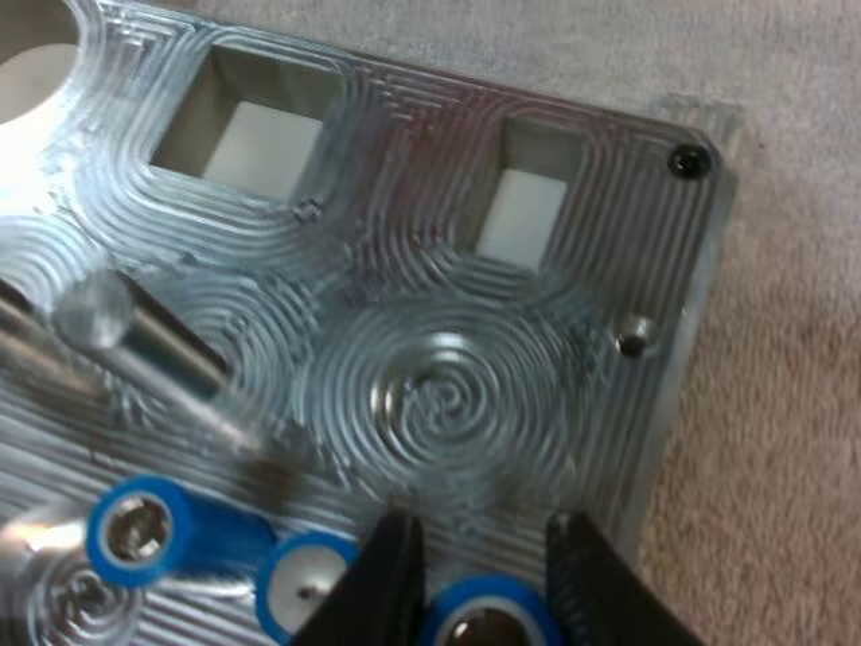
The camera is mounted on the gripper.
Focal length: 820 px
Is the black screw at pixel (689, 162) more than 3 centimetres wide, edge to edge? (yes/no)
no

